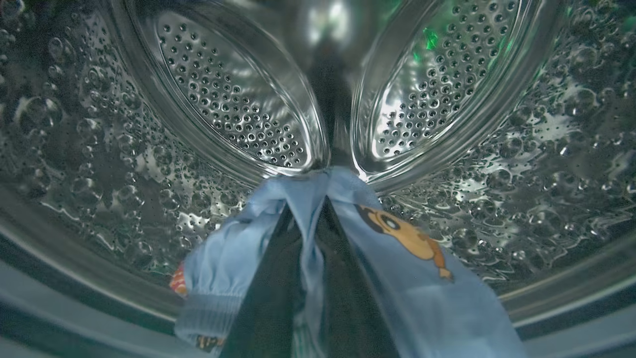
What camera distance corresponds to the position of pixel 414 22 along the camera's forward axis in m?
0.271

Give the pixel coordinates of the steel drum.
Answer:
(233, 105)

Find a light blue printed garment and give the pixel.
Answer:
[428, 299]
